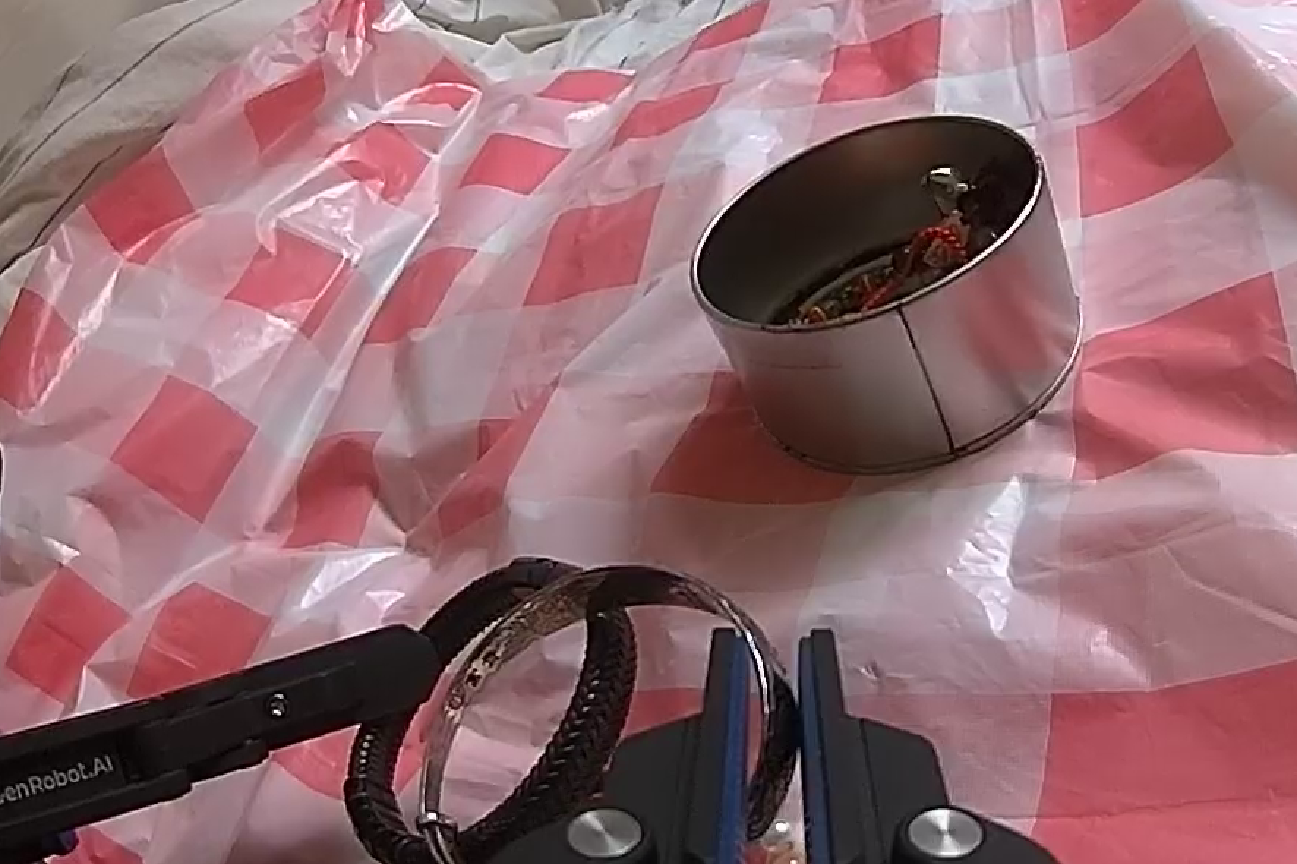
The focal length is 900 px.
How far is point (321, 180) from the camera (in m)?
0.46
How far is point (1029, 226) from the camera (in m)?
0.20
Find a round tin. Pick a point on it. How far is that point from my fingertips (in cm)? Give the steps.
Where the fingertips would meet: pixel (781, 688), depth ≈ 12.9 cm
Round tin: pixel (902, 339), depth ≈ 19.9 cm
Forward = object depth − fingertip depth = 19.9 − 12.9 = 7.0 cm
Right of the fingertips ≈ 2.7 cm
Down from the fingertips ≈ -5.9 cm
Distance = √(forward² + right² + down²) = √(7.0² + 2.7² + (-5.9)²) = 9.5 cm
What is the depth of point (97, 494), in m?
0.32
